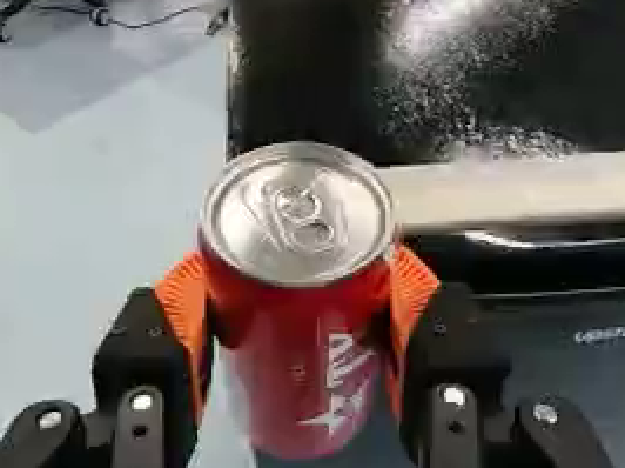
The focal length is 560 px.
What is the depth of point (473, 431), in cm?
11.9
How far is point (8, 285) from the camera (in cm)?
128.3
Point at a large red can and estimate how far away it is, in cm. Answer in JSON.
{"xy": [294, 224], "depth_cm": 16.2}
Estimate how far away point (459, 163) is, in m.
0.356
